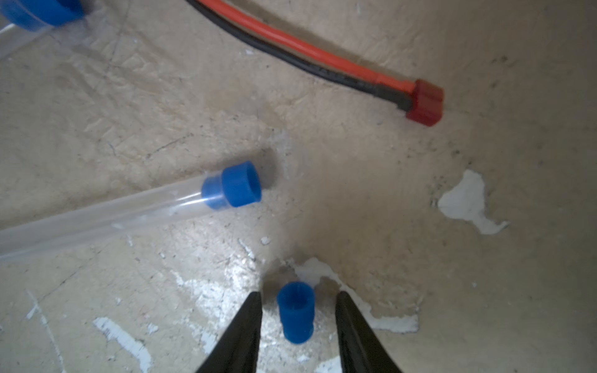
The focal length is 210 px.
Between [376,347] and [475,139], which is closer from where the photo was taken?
[376,347]

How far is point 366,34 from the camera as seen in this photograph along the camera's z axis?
8.1 cm

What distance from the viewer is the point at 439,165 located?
8.8 centimetres

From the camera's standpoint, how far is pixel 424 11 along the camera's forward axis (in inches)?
3.12

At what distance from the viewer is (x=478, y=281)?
95 millimetres

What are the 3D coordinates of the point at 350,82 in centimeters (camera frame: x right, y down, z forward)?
(1.9, -3.4, 7.4)

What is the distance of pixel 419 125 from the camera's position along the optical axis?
0.281ft

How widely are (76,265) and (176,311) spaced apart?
0.172ft

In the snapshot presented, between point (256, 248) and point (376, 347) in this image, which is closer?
point (376, 347)

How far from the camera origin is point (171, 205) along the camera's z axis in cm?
9.5

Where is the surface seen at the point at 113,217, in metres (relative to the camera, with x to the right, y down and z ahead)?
(-0.085, 0.014, 0.097)

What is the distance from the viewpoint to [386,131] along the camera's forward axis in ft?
0.283

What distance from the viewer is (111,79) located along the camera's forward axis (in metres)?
0.088

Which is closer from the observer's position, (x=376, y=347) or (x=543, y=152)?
(x=376, y=347)

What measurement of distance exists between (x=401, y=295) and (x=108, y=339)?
14.8 centimetres

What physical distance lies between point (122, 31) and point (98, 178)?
0.194 ft

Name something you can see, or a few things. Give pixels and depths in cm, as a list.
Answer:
- red plug [424, 103]: 7.4 cm
- loose blue stopper [295, 311]: 8.5 cm
